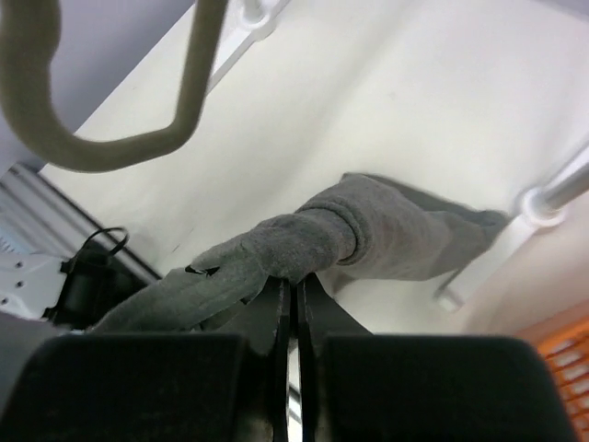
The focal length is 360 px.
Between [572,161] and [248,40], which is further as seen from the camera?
[248,40]

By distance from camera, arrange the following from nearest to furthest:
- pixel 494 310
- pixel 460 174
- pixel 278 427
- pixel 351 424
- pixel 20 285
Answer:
pixel 351 424 < pixel 278 427 < pixel 20 285 < pixel 494 310 < pixel 460 174

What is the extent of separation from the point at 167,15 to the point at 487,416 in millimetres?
779

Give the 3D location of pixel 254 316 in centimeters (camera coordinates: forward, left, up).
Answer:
(9.0, 1.1, -2.3)

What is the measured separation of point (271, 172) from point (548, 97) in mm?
423

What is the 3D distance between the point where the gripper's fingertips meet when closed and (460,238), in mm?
355

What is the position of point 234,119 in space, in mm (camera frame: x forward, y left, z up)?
(572, 102, 168)

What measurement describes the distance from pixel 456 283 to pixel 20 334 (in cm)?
61.4

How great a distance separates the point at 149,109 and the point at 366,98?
13.91 inches

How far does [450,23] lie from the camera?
576 millimetres

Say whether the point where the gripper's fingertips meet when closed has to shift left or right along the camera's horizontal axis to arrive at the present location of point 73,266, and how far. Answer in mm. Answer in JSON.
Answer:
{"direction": "left", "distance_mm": 234}

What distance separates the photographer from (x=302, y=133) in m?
0.552

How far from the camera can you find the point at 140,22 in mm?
629

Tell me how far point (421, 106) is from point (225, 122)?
0.304 metres

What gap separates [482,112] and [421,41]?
15.4 cm

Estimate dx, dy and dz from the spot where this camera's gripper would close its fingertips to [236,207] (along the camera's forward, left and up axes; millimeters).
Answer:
(382, 90, 45)

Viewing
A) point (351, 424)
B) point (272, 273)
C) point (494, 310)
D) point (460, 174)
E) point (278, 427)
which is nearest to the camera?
point (351, 424)

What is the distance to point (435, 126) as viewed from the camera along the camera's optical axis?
0.530 m

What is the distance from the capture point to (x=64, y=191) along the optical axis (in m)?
0.568

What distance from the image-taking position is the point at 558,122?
1.678 feet

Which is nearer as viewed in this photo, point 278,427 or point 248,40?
point 278,427

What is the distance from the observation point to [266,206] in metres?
0.526

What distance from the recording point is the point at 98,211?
1.814ft

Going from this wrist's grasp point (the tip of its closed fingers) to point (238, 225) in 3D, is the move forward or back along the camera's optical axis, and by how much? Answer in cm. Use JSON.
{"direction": "forward", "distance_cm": 37.4}

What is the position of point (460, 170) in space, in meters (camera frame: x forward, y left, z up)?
(0.508, -0.230, 0.077)

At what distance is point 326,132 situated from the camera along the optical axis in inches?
21.57
